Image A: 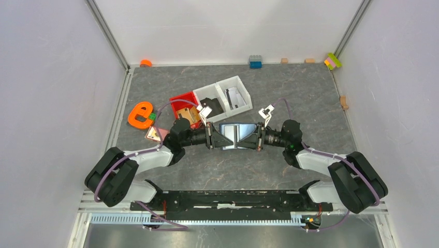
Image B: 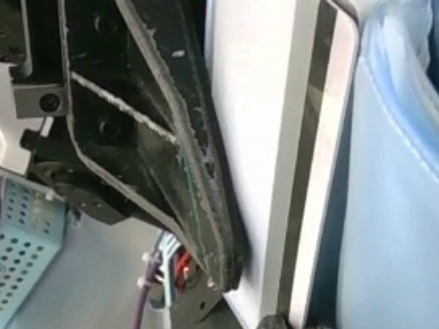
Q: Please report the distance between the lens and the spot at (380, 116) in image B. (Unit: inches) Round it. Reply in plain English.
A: The spot at (380, 116) in image B has a depth from the camera of 4 inches.
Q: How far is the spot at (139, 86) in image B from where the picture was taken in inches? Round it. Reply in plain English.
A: The camera sees the spot at (139, 86) in image B at a depth of 8 inches.
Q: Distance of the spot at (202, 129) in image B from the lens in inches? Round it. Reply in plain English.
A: The camera sees the spot at (202, 129) in image B at a depth of 6 inches.
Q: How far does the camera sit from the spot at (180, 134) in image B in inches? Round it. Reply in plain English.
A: Measured from the camera, the spot at (180, 134) in image B is 6 inches away.
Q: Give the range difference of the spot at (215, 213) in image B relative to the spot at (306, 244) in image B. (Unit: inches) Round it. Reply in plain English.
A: Along the viewing axis, the spot at (215, 213) in image B lies beyond the spot at (306, 244) in image B by 1 inch.
